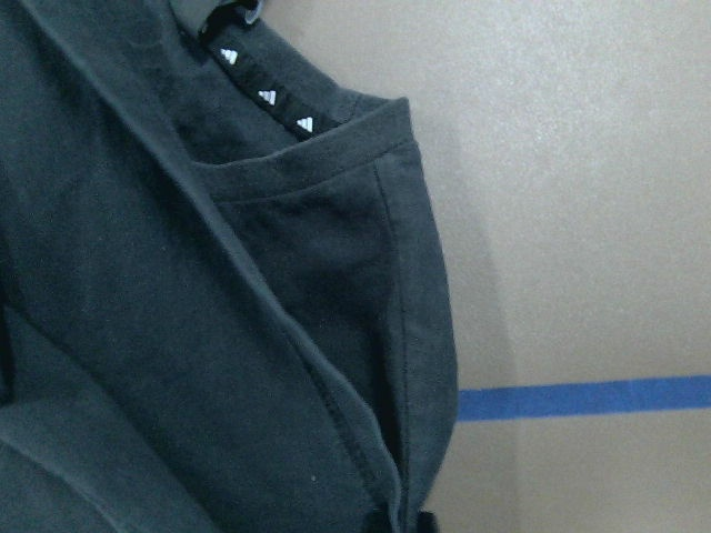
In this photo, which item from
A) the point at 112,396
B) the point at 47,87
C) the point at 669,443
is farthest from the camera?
the point at 47,87

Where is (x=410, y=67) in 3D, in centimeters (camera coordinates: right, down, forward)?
(1.9, -7.0, 18.2)

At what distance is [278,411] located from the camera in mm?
166

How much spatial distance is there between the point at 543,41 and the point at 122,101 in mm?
150

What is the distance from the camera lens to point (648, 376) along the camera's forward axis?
0.511 feet

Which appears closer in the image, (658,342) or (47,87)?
(658,342)

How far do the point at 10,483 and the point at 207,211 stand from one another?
10.9 cm

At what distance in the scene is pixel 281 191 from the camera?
17.4 cm

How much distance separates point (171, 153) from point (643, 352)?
0.549 ft

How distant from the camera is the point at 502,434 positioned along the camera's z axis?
0.159 metres

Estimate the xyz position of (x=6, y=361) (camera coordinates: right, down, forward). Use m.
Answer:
(-0.120, 0.033, 0.175)

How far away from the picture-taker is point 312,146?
170 mm

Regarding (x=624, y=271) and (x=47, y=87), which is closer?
(x=624, y=271)

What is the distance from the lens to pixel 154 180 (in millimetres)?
182

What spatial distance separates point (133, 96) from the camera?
18.7 centimetres

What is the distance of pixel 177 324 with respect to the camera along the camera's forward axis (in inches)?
6.90

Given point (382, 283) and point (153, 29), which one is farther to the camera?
point (153, 29)

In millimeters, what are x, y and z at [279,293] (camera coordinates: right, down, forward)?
(-26, 10, 174)

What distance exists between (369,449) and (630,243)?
0.342 feet

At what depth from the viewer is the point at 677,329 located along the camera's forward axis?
0.514 feet

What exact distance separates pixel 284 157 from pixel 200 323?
6.3 centimetres

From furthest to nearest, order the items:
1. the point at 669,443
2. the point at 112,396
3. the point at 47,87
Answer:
the point at 47,87 > the point at 112,396 > the point at 669,443

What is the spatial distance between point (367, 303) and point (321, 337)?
0.019 metres
